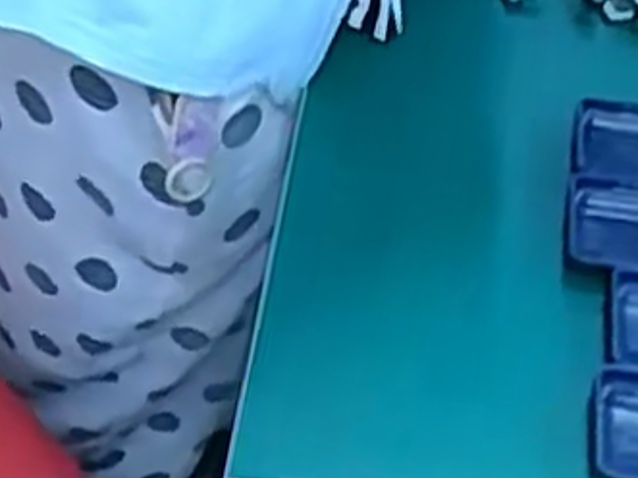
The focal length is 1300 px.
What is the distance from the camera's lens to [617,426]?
46.3cm

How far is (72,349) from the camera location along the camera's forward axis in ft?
2.625

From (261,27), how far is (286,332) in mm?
155

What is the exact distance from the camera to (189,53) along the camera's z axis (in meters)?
0.548

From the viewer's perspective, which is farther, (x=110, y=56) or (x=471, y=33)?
(x=471, y=33)

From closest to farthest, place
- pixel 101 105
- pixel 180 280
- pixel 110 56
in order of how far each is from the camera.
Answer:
pixel 110 56, pixel 101 105, pixel 180 280

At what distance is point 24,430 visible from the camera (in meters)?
0.780

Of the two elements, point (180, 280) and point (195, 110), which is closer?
point (195, 110)

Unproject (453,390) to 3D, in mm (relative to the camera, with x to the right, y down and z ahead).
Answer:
(63, 70, 608)

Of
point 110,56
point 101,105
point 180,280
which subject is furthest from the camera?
point 180,280

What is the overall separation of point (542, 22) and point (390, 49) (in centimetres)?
7.4

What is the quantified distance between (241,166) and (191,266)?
83 millimetres

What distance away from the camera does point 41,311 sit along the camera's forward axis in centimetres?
78.4

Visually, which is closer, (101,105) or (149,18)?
(149,18)

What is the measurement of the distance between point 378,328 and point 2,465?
272 millimetres

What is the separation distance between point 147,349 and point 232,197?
200 mm

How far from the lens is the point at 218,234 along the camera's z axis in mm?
663

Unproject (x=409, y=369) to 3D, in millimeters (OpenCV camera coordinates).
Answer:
(42, 61, 611)

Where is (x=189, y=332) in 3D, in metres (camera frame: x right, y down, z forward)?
(-0.078, 0.057, 0.784)

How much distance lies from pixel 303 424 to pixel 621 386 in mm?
196

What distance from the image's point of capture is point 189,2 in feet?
1.740

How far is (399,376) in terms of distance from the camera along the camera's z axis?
2.012 ft

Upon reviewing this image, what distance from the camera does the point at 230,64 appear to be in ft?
1.858
